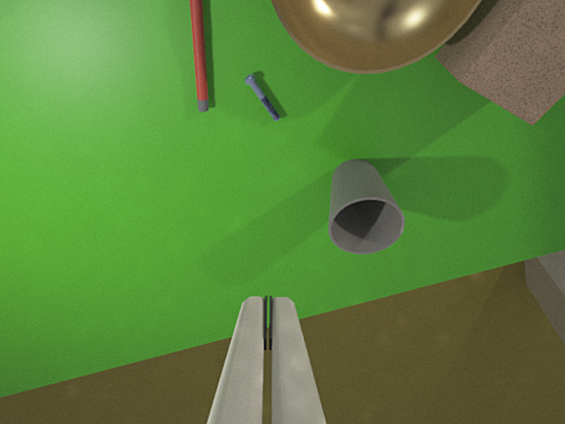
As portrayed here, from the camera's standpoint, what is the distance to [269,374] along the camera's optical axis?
2.607 meters

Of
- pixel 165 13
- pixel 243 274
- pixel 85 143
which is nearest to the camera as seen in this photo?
pixel 165 13

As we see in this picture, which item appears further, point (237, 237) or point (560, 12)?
point (237, 237)

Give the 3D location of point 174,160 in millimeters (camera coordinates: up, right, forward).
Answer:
(62, -132, 456)

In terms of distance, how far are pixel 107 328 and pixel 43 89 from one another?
44.3cm

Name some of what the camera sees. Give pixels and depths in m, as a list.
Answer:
- cup [363,216]: 0.453 m
- marker [199,50]: 0.364 m
- box [514,52]: 0.304 m
- bolt [262,95]: 0.393 m

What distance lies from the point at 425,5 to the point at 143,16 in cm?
25.9

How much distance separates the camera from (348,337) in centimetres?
231.1

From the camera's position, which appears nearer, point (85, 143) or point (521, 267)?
point (85, 143)

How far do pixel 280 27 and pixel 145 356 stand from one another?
0.651m

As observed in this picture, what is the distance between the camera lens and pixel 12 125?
1.410 ft

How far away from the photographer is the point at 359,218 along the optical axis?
0.453m

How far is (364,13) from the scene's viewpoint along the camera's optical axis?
1.136ft

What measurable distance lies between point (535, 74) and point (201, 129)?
1.069ft

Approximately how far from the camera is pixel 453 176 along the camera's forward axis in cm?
46.4

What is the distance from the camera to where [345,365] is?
8.254 feet

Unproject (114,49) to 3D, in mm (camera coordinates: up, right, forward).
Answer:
(162, -169, 376)

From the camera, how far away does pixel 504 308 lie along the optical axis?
211.0cm
